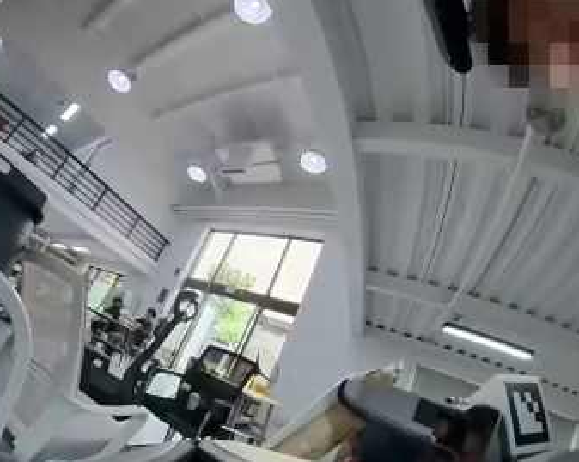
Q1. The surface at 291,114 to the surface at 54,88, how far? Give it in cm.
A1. approximately 477.5 centimetres

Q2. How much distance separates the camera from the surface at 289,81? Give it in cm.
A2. approximately 432.7 centimetres

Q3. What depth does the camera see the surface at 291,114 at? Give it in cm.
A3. approximately 480.3 centimetres

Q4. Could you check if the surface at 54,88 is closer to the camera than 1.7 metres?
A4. no

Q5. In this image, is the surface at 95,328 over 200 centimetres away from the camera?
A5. yes

